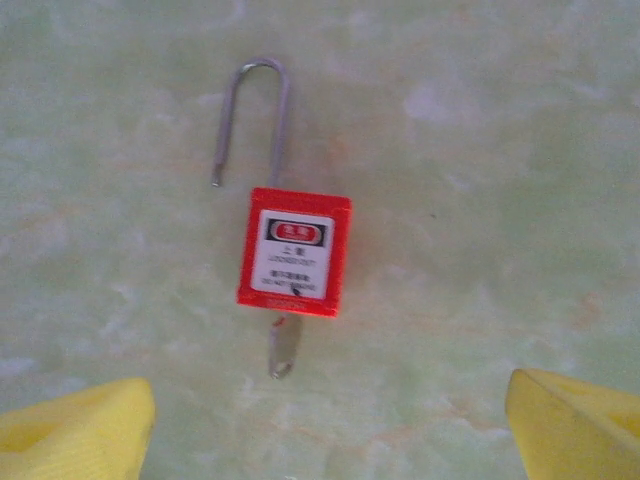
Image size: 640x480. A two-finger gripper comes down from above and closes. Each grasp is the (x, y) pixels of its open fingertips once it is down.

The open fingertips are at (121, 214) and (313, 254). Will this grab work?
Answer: No

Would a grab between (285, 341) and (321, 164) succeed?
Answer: Yes

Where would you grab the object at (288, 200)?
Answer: [[227, 243], [373, 261]]

